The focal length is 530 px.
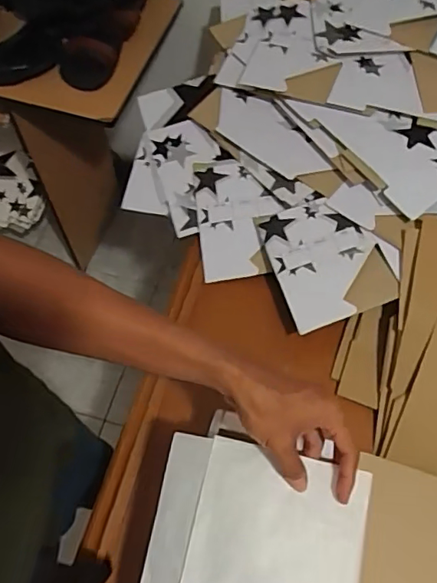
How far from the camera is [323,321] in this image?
69.7 cm

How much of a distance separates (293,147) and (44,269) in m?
0.511

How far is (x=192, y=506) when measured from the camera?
0.510 metres

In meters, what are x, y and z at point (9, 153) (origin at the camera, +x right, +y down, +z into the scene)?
(-0.587, -0.394, 1.504)

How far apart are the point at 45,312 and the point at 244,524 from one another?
0.253 meters

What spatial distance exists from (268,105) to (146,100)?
0.222 m

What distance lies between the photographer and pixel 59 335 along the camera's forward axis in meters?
0.459

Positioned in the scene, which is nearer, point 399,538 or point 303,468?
point 303,468

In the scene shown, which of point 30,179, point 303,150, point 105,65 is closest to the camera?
point 303,150

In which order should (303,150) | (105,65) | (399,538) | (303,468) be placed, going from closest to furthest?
(303,468) < (399,538) < (303,150) < (105,65)

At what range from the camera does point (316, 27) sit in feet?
2.724

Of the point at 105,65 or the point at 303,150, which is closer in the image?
the point at 303,150

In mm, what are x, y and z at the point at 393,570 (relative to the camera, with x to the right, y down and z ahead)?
(179, 279, 568)

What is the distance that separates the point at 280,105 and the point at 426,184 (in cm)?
27.0

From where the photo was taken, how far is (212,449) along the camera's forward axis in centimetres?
51.9

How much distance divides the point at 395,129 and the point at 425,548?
0.535 meters

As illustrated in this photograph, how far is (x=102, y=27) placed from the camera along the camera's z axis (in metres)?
1.072

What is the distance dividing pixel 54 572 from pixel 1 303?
0.816 feet

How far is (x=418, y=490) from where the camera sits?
582 millimetres

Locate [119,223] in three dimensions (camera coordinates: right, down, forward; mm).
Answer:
(-284, -204, 1556)

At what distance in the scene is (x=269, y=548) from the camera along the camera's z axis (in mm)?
484

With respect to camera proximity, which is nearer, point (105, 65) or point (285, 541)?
point (285, 541)

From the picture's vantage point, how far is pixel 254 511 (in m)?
0.496
